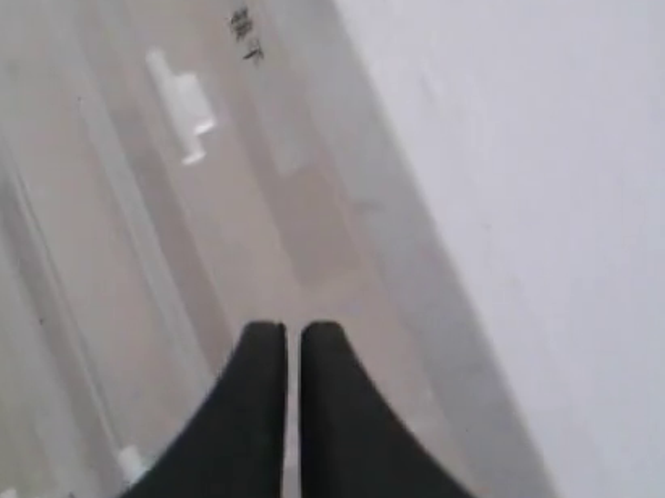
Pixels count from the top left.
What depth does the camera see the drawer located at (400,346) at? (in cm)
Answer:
approximately 16.5 cm
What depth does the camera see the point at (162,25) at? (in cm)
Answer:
approximately 19.4 cm
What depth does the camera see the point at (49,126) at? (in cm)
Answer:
approximately 23.8 cm
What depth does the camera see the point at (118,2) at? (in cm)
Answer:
approximately 20.3 cm
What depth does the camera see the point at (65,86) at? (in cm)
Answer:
approximately 22.8 cm
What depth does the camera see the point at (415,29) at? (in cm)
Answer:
approximately 17.4 cm
